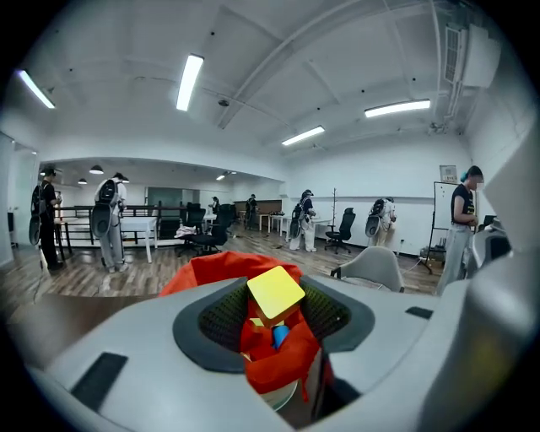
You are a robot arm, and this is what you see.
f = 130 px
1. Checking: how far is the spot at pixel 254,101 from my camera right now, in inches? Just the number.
91.9
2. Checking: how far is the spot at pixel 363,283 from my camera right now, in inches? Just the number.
63.1
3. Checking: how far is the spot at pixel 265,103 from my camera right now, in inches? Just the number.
94.2
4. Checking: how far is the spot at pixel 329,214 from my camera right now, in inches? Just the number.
152.0
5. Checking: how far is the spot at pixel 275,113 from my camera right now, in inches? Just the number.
107.4
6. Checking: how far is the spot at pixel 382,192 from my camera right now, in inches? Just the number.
104.2
